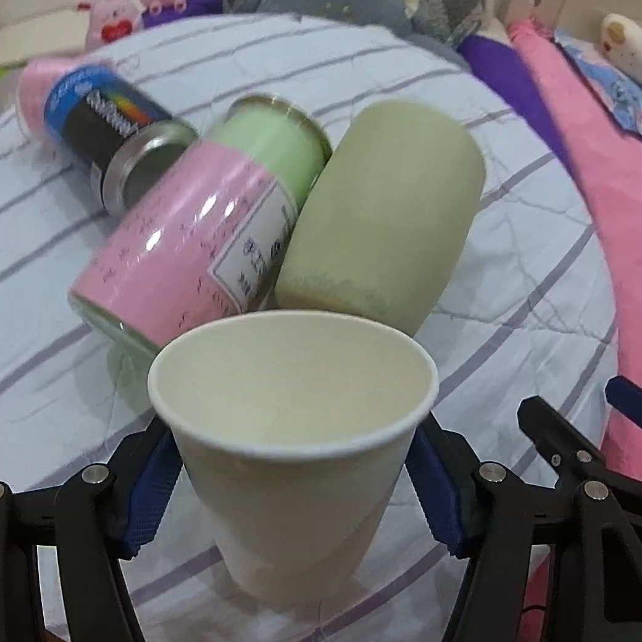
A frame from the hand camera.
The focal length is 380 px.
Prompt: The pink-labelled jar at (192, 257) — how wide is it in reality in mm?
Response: ~61 millimetres

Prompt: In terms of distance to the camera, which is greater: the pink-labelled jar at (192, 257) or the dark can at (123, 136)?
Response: the dark can

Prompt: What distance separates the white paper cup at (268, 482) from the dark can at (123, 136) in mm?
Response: ~165 millimetres

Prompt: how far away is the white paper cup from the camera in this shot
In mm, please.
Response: ~72 millimetres

